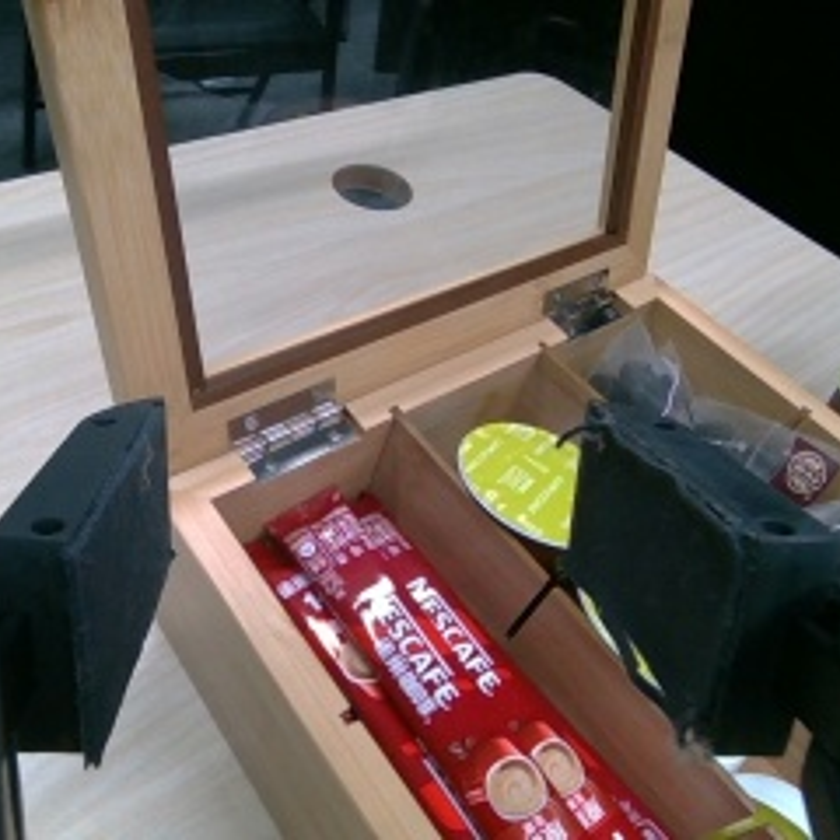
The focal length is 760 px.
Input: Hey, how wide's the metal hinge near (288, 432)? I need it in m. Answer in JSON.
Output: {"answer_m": 0.02}
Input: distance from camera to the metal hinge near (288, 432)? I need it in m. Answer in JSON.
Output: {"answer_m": 0.23}
